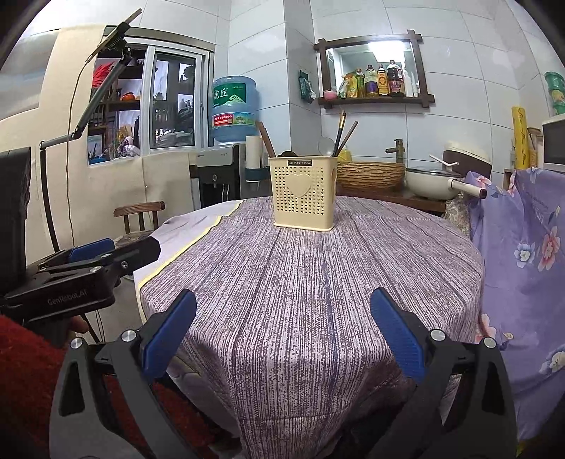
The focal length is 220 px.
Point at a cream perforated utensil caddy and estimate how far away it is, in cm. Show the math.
Position in the image: (303, 182)
Opposite edges: (272, 193), (334, 193)
Size in pixels = 334 - 272 = 62 px
Physical size ~ 13.6 cm
Depth = focal length * physical size / size in pixels = 220 * 13.6 / 62 = 48.3 cm
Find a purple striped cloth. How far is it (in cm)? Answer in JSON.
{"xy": [285, 340], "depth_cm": 17.5}
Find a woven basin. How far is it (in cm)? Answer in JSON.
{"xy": [352, 174], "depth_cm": 97.0}
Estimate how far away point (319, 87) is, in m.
1.284
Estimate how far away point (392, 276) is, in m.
0.263
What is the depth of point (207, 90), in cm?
115.0
